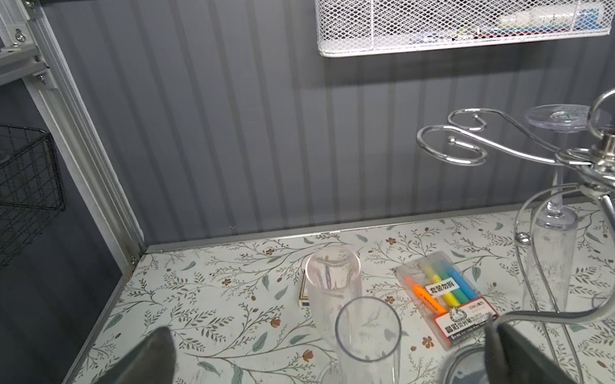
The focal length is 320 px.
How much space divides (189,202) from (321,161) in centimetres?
28.5

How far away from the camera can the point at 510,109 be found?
57.0 cm

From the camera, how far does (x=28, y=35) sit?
474 mm

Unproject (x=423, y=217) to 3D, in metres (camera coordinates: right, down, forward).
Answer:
(0.250, 0.048, 0.668)

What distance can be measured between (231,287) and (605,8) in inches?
26.91

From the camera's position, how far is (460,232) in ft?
2.03

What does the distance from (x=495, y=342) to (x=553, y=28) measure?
1.615 feet

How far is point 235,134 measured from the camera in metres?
0.60

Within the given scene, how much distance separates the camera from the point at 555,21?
396mm

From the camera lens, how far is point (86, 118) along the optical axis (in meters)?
0.57

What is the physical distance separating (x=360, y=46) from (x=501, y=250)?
0.44 m

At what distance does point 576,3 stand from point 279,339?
1.988ft

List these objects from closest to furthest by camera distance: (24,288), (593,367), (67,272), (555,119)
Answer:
(555,119), (593,367), (24,288), (67,272)

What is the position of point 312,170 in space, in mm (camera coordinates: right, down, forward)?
(12, -43, 639)

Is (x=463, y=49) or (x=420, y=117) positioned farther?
(x=420, y=117)

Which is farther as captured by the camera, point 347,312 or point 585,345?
point 585,345

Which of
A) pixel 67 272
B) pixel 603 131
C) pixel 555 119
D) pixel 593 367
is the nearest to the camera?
pixel 603 131

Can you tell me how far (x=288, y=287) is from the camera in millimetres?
570

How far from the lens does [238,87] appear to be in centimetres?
54.7

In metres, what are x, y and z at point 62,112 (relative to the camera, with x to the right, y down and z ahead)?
(-0.397, -0.125, 0.540)

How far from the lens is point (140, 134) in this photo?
0.59m

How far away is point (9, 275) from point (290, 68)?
0.48 metres

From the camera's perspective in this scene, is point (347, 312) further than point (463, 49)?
No
